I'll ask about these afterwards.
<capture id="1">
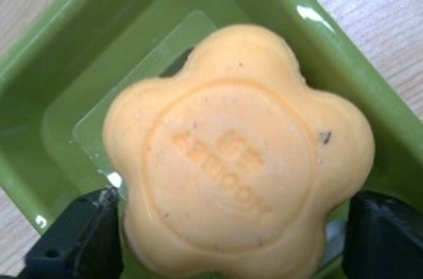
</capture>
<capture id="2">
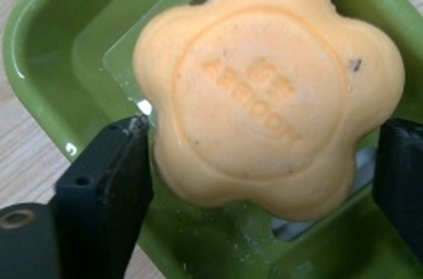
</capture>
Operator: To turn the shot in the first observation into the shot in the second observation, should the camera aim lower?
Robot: yes
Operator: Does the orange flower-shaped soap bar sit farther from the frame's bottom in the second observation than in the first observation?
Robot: yes
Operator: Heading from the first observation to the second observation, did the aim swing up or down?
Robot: down
